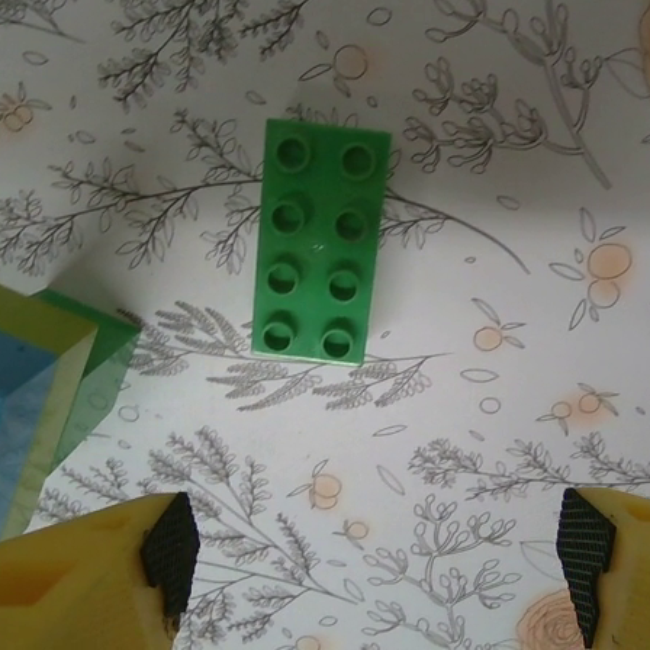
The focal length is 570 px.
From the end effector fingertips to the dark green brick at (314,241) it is 0.08 metres.
